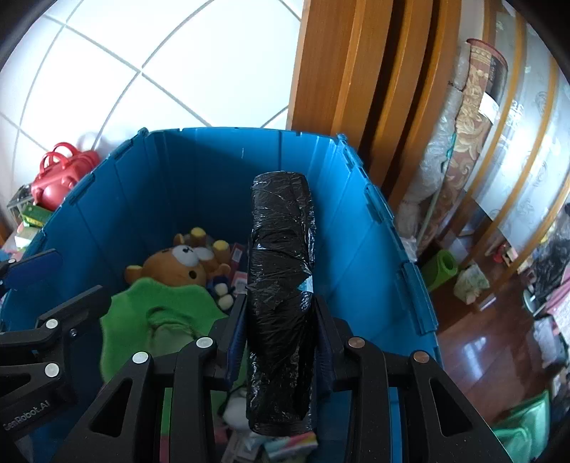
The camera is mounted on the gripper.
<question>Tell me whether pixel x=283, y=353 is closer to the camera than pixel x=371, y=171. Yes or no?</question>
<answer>yes</answer>
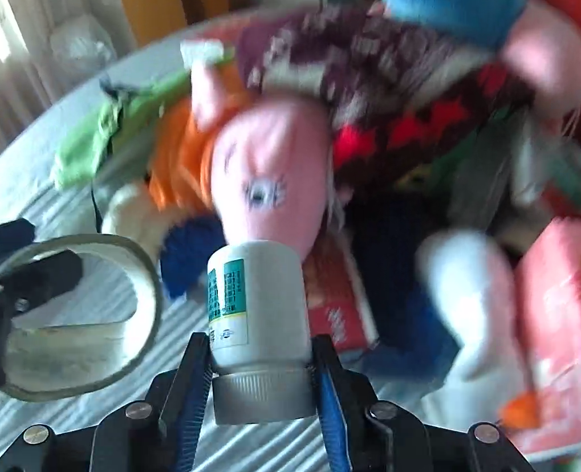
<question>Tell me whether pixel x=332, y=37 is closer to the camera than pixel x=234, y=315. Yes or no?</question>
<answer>no</answer>
